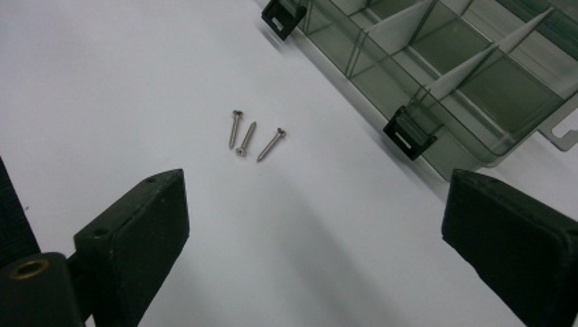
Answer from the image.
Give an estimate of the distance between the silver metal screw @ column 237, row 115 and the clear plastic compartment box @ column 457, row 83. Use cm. 14.4 cm.
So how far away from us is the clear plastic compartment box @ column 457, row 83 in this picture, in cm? 19.3 cm.
